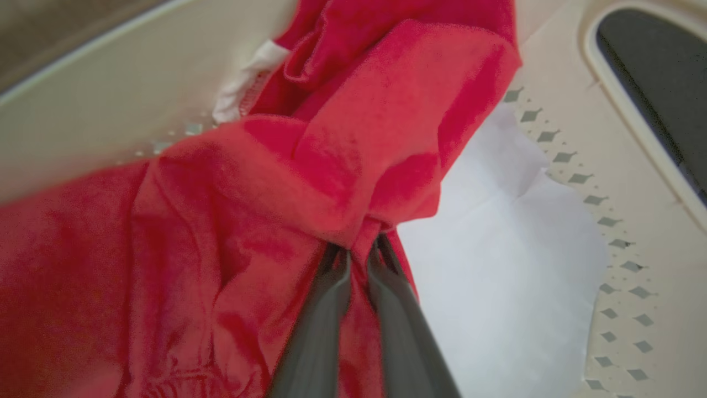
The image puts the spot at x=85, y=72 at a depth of 3 inches.
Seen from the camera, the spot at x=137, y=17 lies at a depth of 3 inches.
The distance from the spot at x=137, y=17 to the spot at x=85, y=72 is 1 inch.
